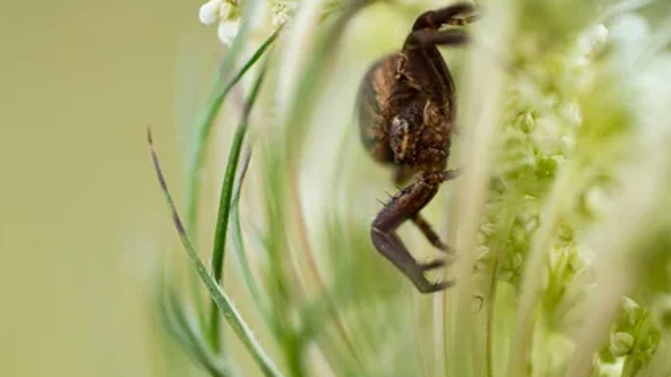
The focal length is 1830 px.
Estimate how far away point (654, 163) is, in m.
0.068
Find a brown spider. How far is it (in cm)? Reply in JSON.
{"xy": [414, 133], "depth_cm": 8.1}
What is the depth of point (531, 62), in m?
0.072
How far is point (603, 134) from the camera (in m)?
0.072
